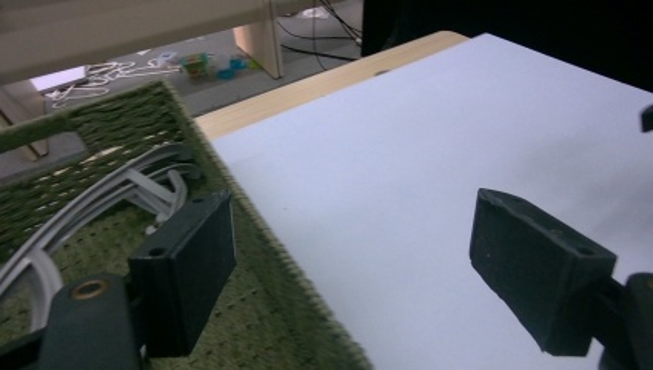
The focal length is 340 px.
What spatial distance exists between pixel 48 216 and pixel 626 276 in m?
0.558

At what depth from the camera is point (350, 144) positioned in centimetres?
44.0

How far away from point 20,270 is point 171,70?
2.039 m

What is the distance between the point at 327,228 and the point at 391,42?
1393 millimetres

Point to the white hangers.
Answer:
(116, 188)

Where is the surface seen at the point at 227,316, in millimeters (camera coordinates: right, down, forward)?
(-82, 108, 274)

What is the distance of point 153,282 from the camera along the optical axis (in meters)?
0.066

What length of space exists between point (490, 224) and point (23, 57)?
5.879 ft

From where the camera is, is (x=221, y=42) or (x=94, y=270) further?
(x=221, y=42)

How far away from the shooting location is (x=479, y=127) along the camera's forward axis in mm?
459

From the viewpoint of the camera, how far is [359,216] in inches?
13.93

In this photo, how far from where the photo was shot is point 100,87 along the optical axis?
1860 millimetres

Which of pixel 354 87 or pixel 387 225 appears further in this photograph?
pixel 354 87

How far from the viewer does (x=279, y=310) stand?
10.59 inches

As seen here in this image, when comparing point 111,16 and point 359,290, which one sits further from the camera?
point 111,16

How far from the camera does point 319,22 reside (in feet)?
7.870

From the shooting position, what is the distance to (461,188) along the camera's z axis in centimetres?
37.9

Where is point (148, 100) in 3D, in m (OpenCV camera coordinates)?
(-0.174, -0.083, 0.326)
